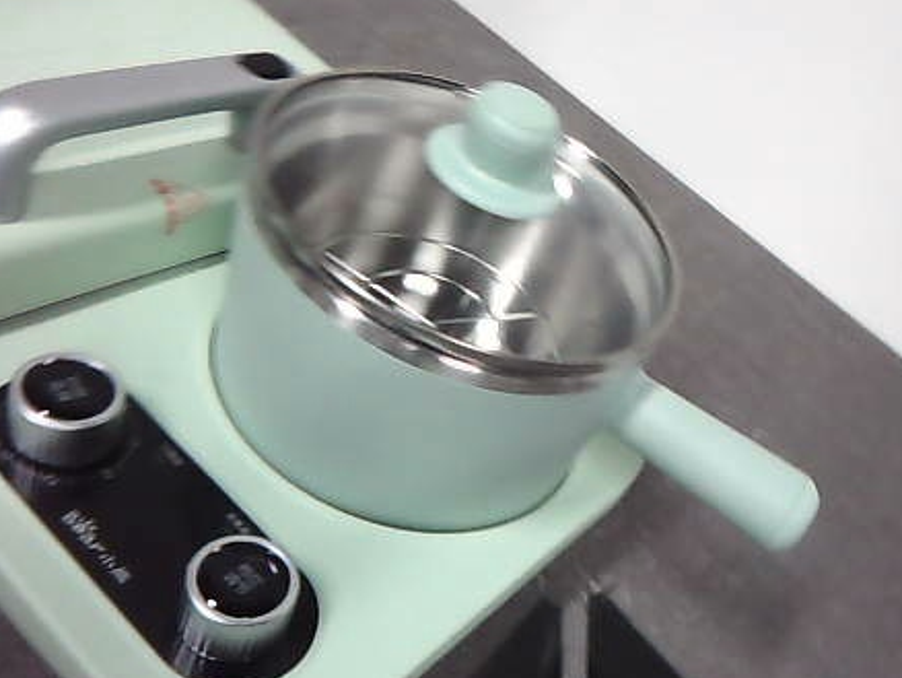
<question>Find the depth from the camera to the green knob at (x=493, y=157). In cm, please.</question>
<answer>30.4 cm</answer>
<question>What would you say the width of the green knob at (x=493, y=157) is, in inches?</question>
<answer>1.7 in</answer>
